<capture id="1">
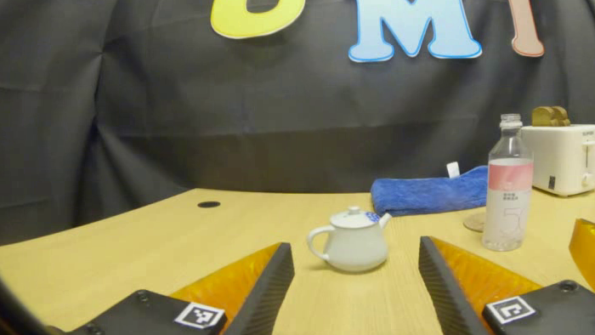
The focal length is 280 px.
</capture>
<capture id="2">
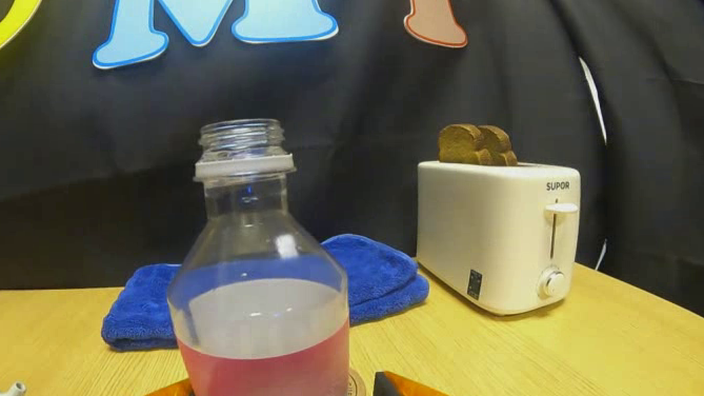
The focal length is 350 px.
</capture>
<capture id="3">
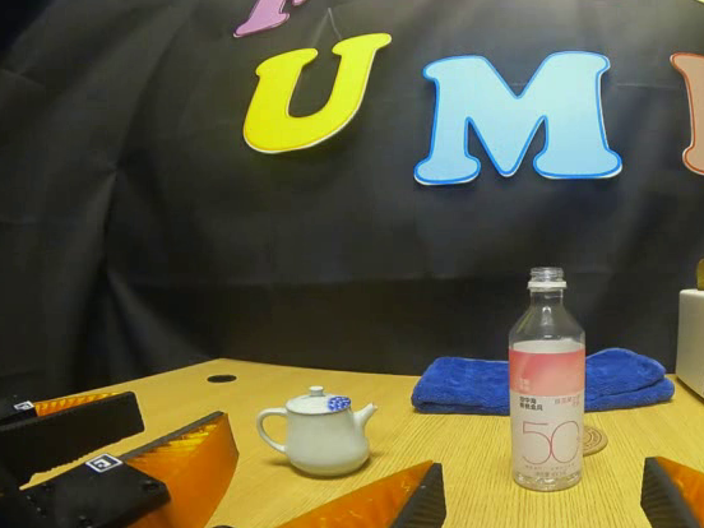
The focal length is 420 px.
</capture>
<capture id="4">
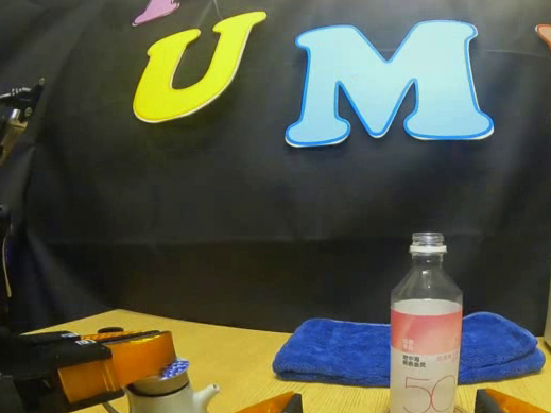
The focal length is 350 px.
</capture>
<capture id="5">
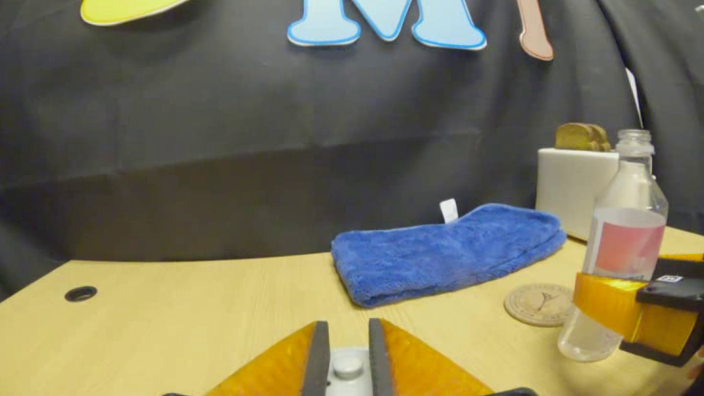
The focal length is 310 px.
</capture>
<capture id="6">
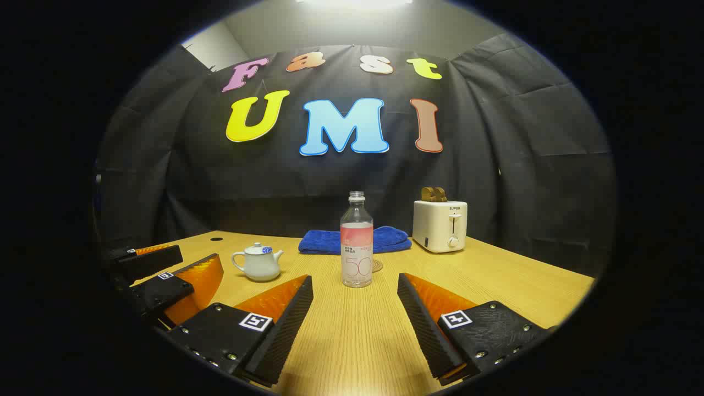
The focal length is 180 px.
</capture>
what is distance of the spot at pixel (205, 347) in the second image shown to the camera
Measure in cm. 7.6 centimeters
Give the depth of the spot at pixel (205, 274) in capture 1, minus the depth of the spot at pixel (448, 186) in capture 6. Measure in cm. -35.0 centimeters
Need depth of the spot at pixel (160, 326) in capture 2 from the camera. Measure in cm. 24.6 centimeters
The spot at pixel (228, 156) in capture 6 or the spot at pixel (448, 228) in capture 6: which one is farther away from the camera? the spot at pixel (228, 156) in capture 6
